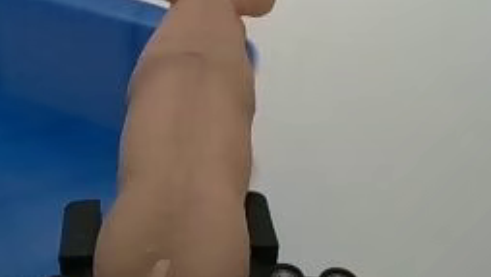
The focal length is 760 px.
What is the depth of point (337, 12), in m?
0.432
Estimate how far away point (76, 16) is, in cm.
32.2
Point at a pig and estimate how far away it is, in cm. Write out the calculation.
Pixel: (174, 239)
Edges: (121, 153), (248, 176)
Span in pixels = sqrt((248 - 121)^2 + (176 - 153)^2) = 129 px
Physical span: about 2.7 cm
Distance = focal length * physical span / span in pixels = 760 * 2.7 / 129 = 15.9 cm
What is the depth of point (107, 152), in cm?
34.6
